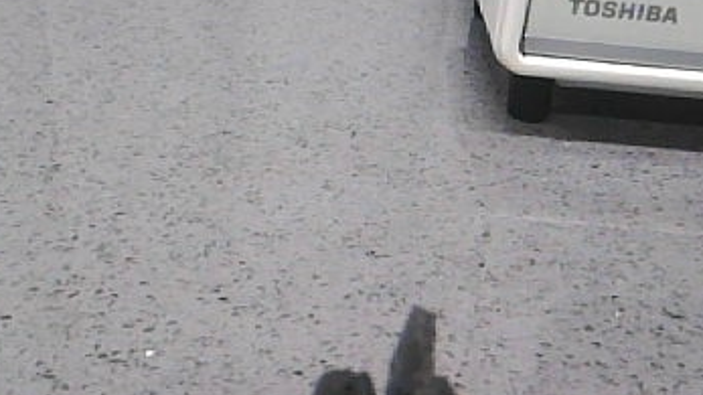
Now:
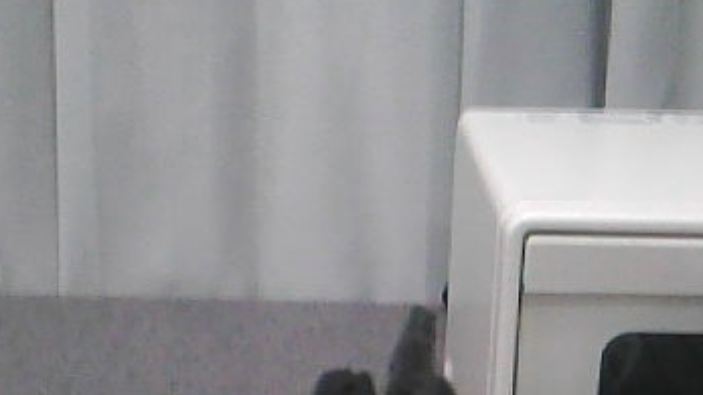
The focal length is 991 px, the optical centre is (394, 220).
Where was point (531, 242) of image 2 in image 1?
out of view
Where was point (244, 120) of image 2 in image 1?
out of view
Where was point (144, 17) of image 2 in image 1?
out of view
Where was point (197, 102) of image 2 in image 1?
out of view
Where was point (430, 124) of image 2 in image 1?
out of view
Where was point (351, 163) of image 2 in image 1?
out of view
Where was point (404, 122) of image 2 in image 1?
out of view
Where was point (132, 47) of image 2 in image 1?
out of view
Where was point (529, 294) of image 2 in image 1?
out of view
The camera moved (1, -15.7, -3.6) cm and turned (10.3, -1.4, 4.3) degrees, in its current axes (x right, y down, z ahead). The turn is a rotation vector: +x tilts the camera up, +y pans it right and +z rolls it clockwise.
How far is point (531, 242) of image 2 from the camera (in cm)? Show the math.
In image 1: out of view, so can't triangulate
Depth: about 37.7 cm
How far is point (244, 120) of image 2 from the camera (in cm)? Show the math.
In image 1: out of view, so can't triangulate
Depth: about 77.4 cm
